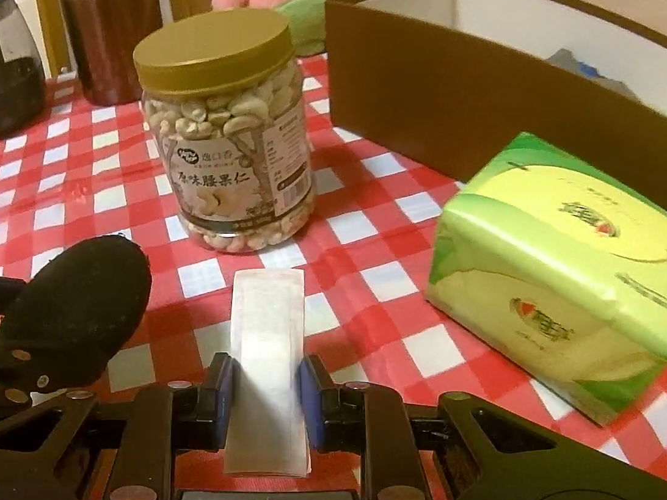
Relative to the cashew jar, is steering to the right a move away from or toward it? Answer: Away from.
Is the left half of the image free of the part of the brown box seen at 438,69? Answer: Yes.
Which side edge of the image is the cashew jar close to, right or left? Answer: Left.
